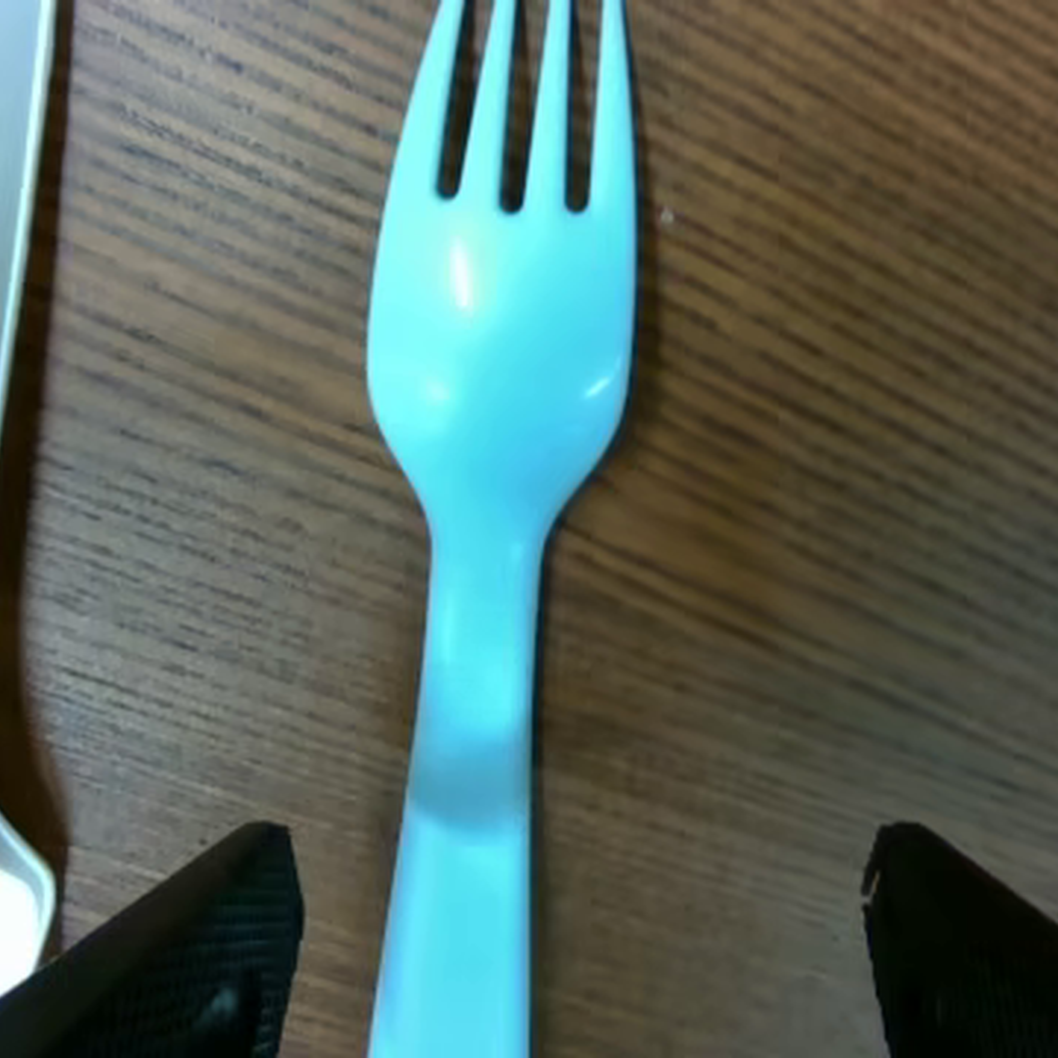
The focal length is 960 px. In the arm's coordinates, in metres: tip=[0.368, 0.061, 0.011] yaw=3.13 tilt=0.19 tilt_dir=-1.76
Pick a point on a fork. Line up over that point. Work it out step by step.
Fork: pixel (504, 298)
Where the gripper would land: (580, 754)
Offset right in the picture: about -0.008 m
Offset up in the picture: about 0.055 m
Picture right, in the arm's axes = (cos(yaw), sin(yaw)) = (cos(3.13), sin(3.13)) = (-1.000, 0.012)
Picture up, in the arm's axes = (-sin(yaw), cos(yaw)) = (-0.012, -1.000)
Move = offset right * picture right + offset up * picture up = -0.008 * (-1.000, 0.012) + 0.055 * (-0.012, -1.000) = (0.007, -0.055) m
New position = tip + move = (0.368, 0.061) + (0.007, -0.055) = (0.375, 0.006) m
Distance to move = sqrt(0.007^2 + (-0.055)^2) = 0.055 m
Already lined up (within 0.02 m)? 0.055 >= 0.02, so no
